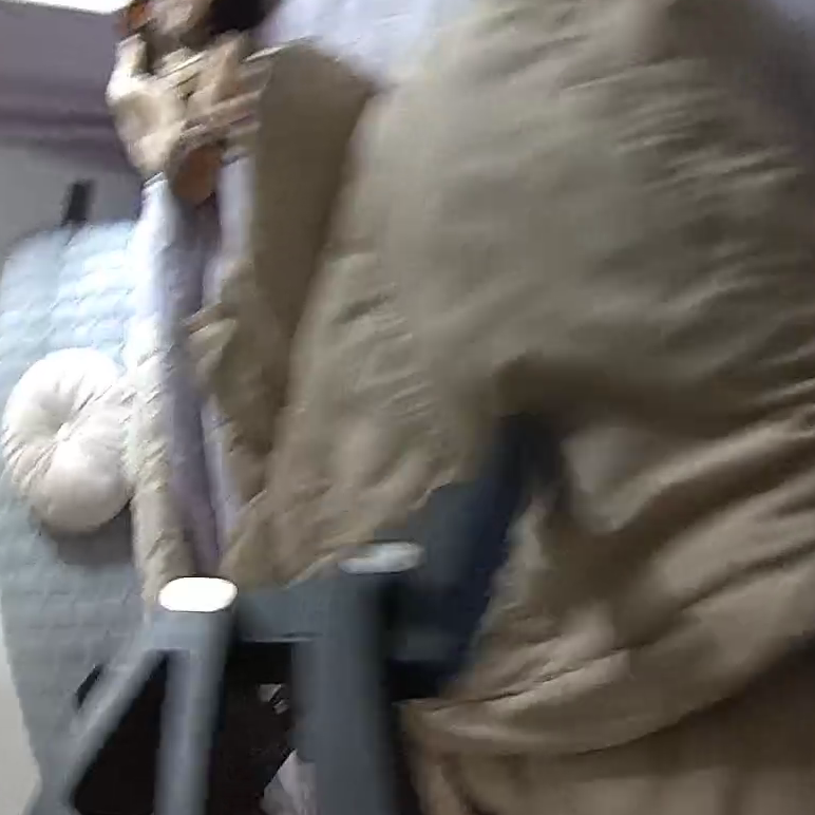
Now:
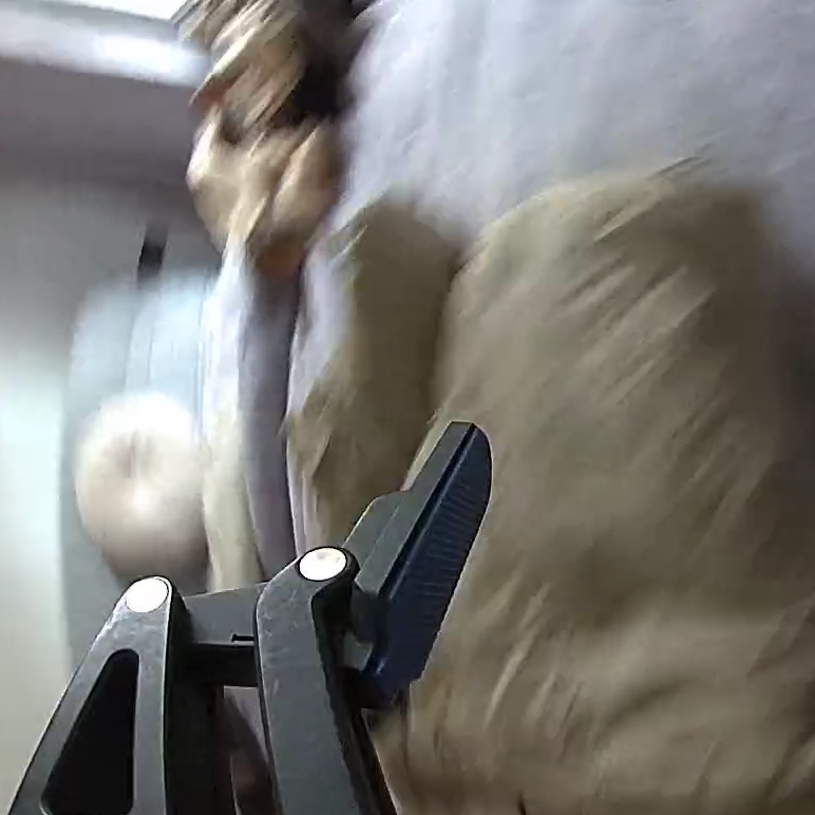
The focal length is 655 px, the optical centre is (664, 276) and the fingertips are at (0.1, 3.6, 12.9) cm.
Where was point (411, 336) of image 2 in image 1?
[312, 177]
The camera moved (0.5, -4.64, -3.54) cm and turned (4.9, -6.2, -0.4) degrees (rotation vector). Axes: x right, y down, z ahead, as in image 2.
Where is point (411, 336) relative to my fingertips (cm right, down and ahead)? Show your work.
In image 1: (312, 177)
Lens distortion: too large to triangulate
Estimated depth ≈ 29.9 cm
Right of the camera ≈ -12.2 cm
Down from the camera ≈ 2.9 cm
From the fingertips = (right, down, depth) - fingertips = (-12.2, 2.9, 29.9) - (0.1, 3.6, 12.9) = (-12.3, -0.7, 17.0) cm
Between the fingers? no
